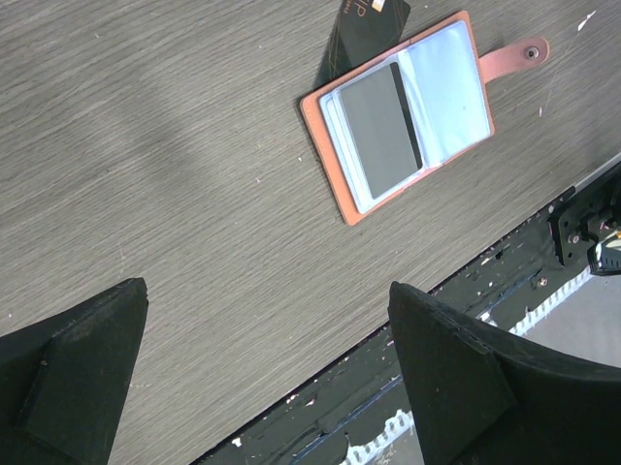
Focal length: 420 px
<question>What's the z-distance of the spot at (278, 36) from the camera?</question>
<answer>0.270 m.</answer>
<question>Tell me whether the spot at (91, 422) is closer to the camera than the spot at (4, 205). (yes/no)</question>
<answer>Yes.</answer>
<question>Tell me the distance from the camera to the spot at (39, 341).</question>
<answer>0.081 m.</answer>
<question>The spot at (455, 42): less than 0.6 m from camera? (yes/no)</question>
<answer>Yes.</answer>
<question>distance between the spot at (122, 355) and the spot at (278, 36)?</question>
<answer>0.226 m.</answer>
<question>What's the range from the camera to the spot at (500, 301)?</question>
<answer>0.450 m.</answer>
